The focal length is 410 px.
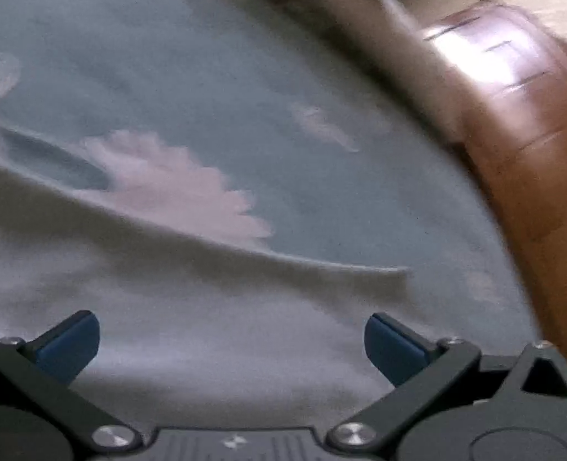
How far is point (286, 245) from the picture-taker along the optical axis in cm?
30.7

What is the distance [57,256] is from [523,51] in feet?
5.065

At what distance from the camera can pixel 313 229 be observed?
13.66 inches

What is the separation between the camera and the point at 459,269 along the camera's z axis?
578 millimetres

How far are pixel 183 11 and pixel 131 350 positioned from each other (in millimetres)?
429

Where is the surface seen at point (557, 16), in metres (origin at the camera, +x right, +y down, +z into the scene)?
(1.117, -0.814, 1.185)

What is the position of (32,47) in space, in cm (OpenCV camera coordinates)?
(-17.2, -12.9, 22.7)

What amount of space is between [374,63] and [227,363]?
0.917 meters

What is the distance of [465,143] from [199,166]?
1.107 meters

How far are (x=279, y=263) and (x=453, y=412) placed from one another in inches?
8.01

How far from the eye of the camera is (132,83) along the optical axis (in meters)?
0.289

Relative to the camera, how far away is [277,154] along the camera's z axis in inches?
15.07

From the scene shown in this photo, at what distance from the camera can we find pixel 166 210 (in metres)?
0.241

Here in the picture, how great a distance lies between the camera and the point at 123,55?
300 millimetres

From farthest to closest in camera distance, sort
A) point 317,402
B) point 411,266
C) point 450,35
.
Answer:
point 450,35 > point 411,266 > point 317,402

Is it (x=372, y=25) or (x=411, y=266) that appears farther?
(x=372, y=25)

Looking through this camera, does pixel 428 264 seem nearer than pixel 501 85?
Yes

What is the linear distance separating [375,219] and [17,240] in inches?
14.54

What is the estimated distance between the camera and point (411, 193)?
23.89 inches

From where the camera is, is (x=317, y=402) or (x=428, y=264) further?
(x=428, y=264)

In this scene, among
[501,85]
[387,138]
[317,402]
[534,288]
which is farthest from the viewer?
[501,85]

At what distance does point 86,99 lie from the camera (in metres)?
0.242

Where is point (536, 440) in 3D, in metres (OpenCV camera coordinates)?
(0.045, 0.036, 0.054)
